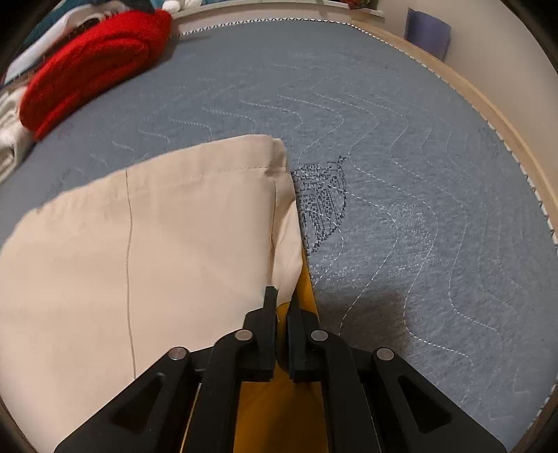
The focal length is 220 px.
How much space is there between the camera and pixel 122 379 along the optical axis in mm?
119

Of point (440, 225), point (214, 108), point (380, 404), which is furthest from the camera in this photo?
point (214, 108)

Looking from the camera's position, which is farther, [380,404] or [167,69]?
[167,69]

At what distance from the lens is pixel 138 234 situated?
0.165 metres

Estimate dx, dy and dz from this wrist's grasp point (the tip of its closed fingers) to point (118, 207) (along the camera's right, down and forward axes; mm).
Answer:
(-164, -63, 43)

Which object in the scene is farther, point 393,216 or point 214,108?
point 214,108

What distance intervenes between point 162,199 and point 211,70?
0.338m

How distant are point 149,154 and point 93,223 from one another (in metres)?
0.109

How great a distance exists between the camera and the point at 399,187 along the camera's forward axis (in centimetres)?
18.0

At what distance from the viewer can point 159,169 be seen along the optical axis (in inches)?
6.74

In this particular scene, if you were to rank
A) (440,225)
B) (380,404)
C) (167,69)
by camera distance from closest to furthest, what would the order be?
(380,404)
(440,225)
(167,69)

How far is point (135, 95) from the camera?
31.8 centimetres

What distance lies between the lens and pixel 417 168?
0.188m

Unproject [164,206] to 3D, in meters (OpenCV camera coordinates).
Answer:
(-0.099, -0.024, 0.168)

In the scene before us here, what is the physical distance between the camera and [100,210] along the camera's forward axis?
6.80 inches

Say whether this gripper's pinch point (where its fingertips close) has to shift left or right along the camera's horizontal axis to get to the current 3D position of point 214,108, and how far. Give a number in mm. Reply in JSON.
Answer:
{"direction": "left", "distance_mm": 89}

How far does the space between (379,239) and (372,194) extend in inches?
1.69

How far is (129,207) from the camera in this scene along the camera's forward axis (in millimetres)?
172

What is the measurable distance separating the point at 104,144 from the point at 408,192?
1.438ft

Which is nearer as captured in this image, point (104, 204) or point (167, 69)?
point (104, 204)

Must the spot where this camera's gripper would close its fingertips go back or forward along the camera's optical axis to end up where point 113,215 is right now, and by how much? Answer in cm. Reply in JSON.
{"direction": "forward", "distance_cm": 4.3}

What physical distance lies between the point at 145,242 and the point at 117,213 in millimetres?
55

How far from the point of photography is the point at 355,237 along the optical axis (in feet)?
0.541

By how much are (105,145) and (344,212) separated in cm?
37.2

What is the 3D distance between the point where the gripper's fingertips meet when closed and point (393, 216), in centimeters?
11.9

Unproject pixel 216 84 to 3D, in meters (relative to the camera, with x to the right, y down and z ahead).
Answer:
(-0.105, -0.254, 0.290)

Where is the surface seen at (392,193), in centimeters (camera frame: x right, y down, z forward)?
(10.7, -3.8, 17.8)
